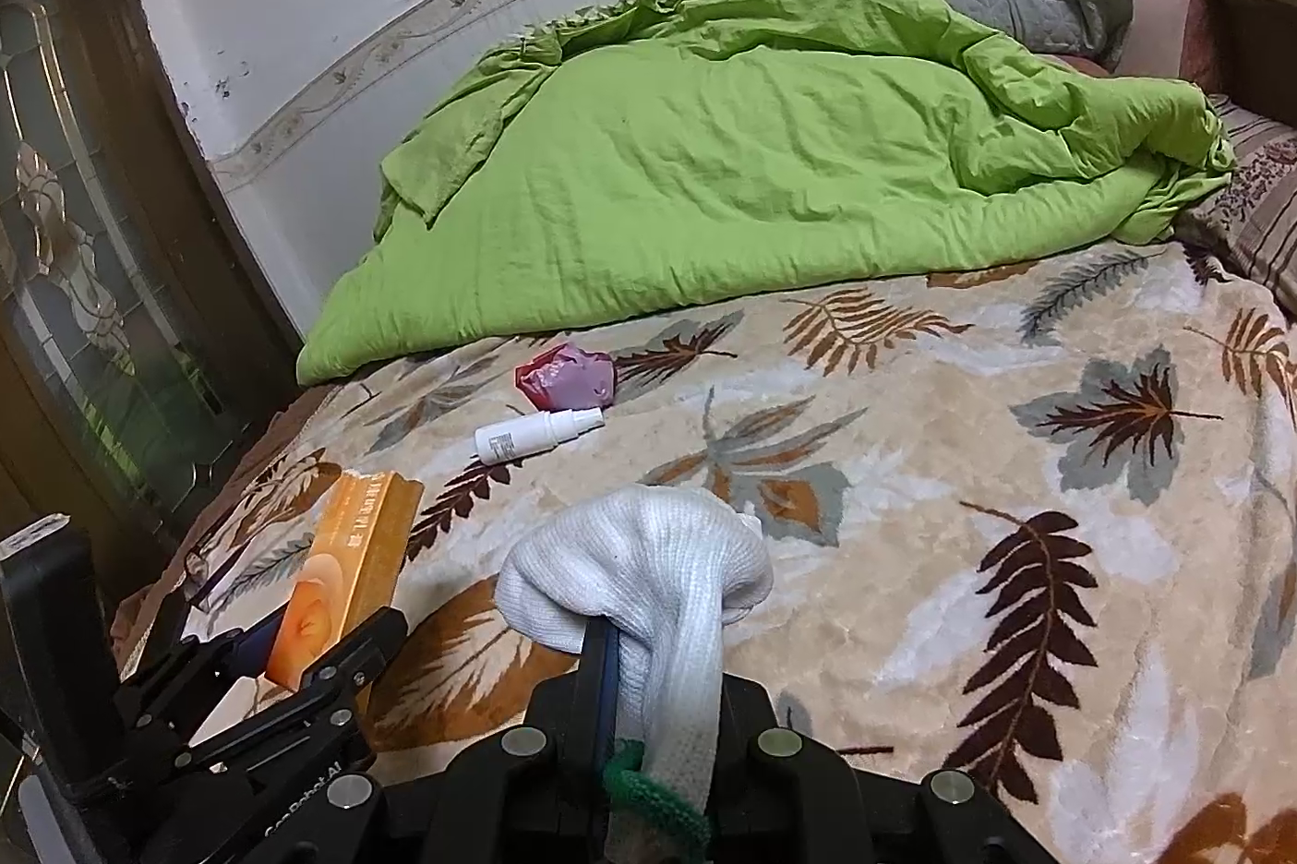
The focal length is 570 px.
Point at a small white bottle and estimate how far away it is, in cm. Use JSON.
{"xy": [539, 432], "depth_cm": 41.6}
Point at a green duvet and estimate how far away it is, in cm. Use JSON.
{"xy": [796, 119], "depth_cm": 52.4}
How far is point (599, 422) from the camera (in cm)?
42.4
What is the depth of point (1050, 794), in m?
0.135
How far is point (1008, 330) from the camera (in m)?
0.349
